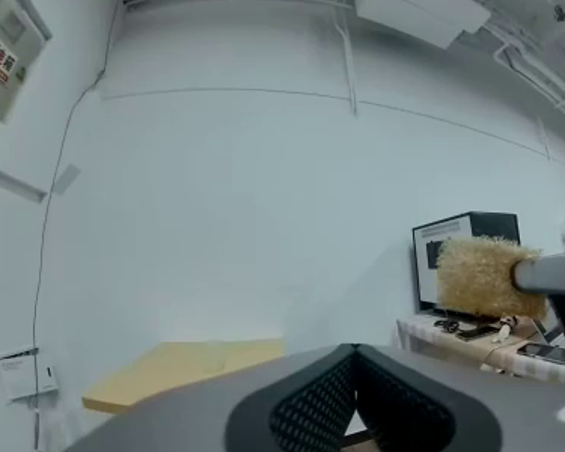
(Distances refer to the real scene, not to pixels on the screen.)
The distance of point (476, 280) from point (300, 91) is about 1.6 metres.
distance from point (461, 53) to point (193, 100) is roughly 2.7 metres
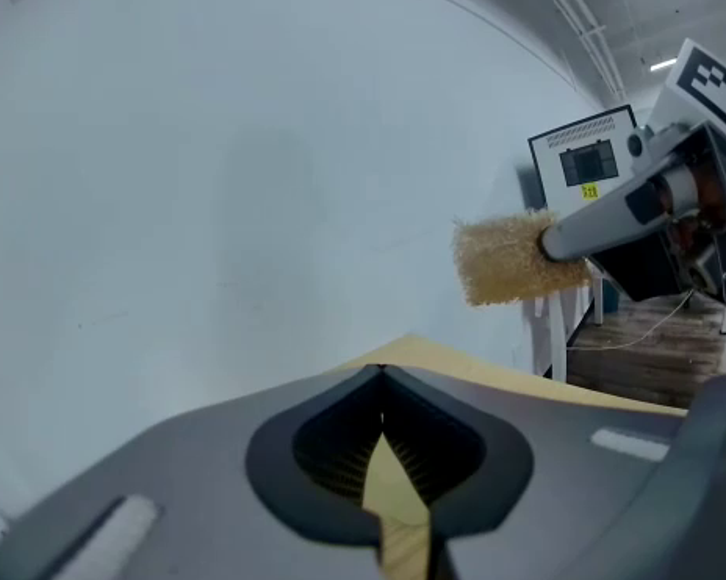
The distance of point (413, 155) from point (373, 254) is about 0.3 metres.
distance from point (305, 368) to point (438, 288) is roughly 0.4 metres
